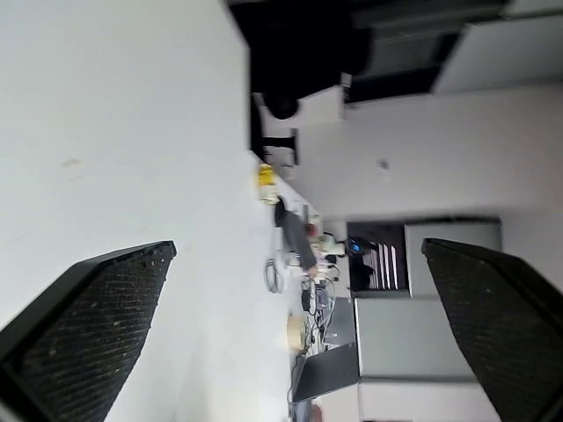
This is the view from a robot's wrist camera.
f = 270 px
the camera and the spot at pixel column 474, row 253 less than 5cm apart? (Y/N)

N

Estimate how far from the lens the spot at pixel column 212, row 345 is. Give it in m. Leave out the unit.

0.425

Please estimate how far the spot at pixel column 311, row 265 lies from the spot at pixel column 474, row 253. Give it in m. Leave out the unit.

0.951

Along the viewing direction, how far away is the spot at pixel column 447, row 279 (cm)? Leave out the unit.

8.4

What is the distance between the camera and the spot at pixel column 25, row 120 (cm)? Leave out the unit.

18.6

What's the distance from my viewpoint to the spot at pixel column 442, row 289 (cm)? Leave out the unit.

8.7

